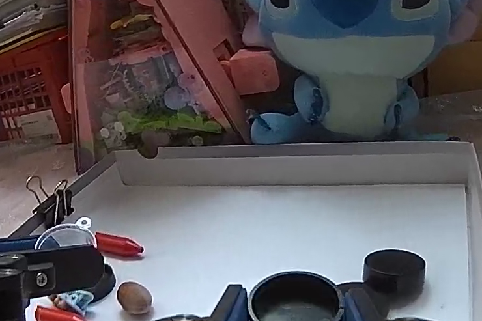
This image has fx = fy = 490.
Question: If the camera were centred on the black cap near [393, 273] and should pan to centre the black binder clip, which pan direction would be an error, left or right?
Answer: right

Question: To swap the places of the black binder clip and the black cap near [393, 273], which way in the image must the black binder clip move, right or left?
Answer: right

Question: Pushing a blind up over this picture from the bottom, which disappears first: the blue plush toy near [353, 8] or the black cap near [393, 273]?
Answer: the black cap

